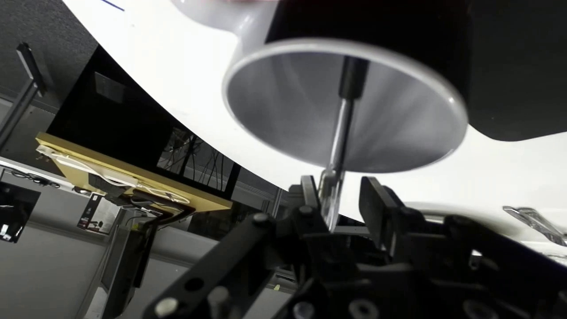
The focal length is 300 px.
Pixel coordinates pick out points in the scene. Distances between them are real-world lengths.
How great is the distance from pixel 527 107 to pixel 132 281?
1.28 metres

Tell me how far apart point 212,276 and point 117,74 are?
112.8cm

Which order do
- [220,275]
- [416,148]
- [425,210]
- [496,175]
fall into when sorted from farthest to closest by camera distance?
[425,210] > [496,175] > [416,148] > [220,275]

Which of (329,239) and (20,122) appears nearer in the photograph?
(329,239)

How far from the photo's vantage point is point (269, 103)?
0.14 m

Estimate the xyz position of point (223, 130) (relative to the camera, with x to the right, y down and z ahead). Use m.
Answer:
(-0.077, -0.040, 0.424)

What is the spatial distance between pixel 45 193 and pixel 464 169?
12.146 ft

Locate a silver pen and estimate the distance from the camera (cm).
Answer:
(340,137), 14.9 cm

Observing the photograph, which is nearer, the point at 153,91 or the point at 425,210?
the point at 153,91

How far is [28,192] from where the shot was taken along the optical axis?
2018 mm

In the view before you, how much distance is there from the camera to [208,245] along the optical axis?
3.81 metres

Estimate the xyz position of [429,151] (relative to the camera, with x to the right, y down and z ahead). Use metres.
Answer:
(0.059, -0.003, 0.118)

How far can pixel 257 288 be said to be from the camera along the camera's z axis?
10.6 cm

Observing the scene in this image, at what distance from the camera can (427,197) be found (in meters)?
0.46

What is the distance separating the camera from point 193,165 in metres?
2.56

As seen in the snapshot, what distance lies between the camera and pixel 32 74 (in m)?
2.16

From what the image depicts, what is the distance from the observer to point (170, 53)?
0.927 ft

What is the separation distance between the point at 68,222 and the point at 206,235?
1.45 m
